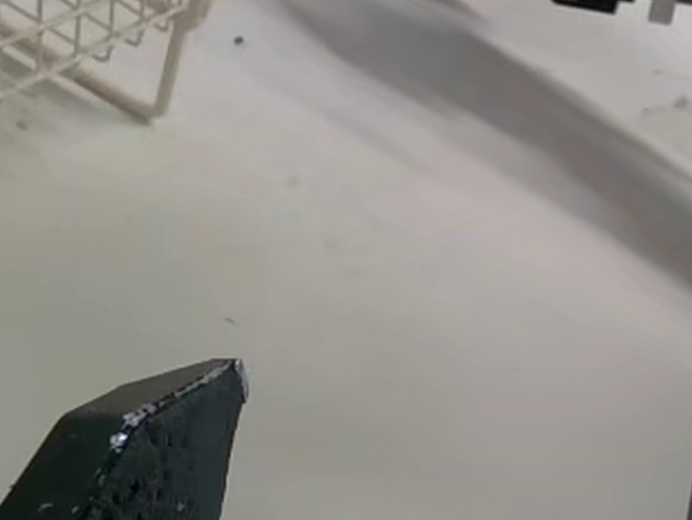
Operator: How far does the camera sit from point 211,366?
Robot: Roughly 10.2 centimetres
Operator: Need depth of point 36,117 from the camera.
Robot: Roughly 24.3 centimetres
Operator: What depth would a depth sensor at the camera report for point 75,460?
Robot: Roughly 7.2 centimetres
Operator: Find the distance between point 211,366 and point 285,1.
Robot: Roughly 25.8 centimetres
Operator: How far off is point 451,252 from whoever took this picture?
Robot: Roughly 27.0 centimetres
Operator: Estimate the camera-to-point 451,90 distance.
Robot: Roughly 33.5 centimetres
